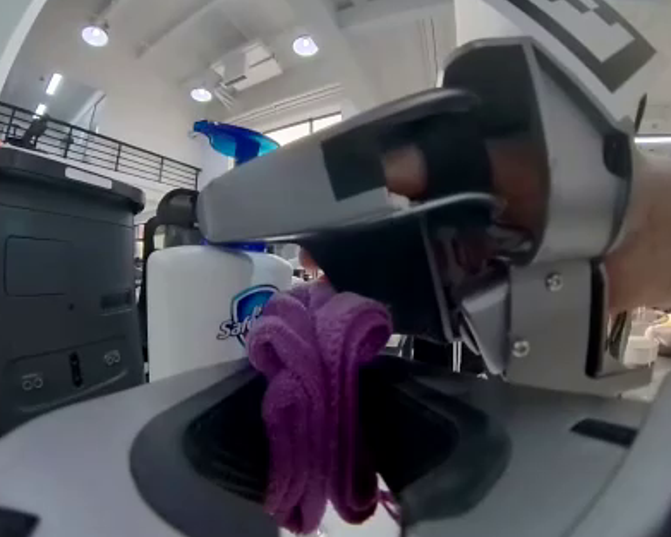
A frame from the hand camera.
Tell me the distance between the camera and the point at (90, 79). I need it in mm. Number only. 2887
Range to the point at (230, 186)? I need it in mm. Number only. 97
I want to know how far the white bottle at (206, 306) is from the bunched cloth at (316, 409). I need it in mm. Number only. 69
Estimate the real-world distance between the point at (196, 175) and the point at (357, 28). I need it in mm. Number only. 6313
